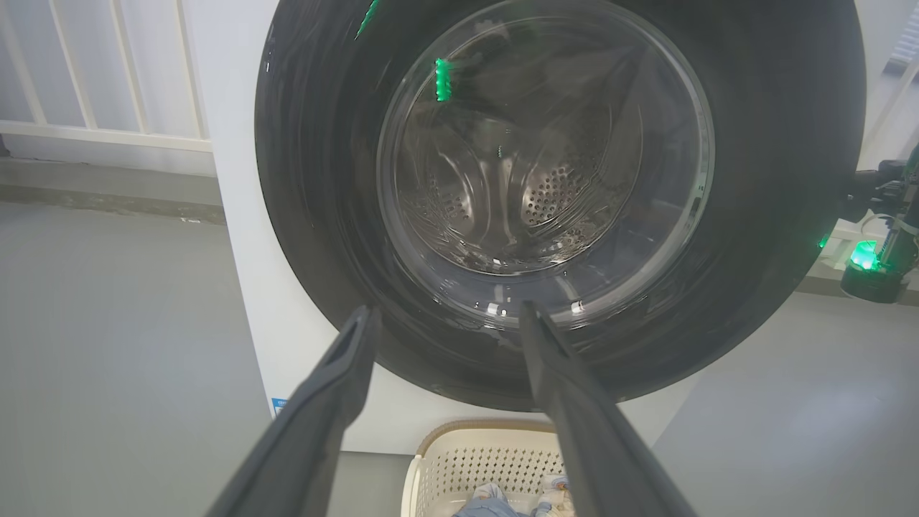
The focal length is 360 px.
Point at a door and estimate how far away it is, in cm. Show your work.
Location: (323, 180)
Opposite edges: (265, 206), (836, 206)
Span in the image = 836 - 265 = 571 px
Actual span: about 48.6 cm
Depth = focal length * actual span / span in the image = 360 * 48.6 / 571 = 30.6 cm
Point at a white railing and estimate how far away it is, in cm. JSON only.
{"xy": [105, 135], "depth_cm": 105.5}
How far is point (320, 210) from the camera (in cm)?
31.7
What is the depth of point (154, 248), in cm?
98.5
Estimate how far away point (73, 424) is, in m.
0.52
